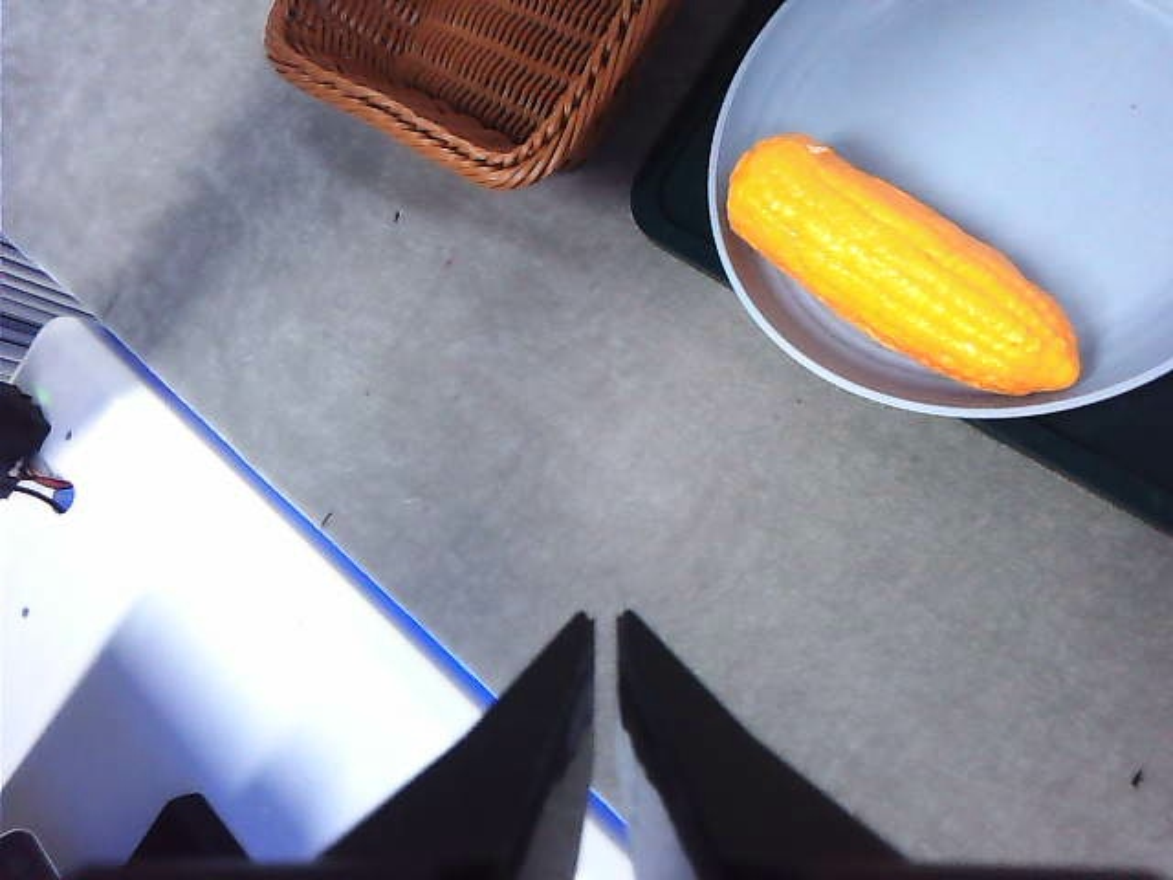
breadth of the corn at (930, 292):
4cm.
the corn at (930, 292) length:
13cm.
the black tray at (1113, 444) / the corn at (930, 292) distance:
8cm.
